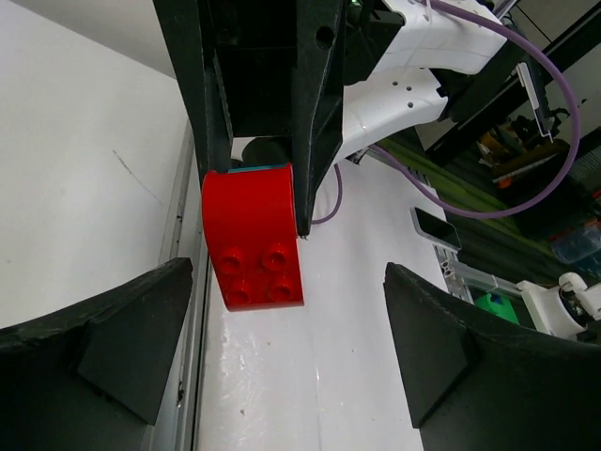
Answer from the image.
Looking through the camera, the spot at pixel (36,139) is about 43 centimetres away.
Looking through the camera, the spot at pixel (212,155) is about 15 centimetres away.
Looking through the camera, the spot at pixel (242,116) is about 20 centimetres away.
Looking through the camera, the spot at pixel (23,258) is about 36 centimetres away.
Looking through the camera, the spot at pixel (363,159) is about 86 centimetres away.
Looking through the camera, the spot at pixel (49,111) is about 46 centimetres away.
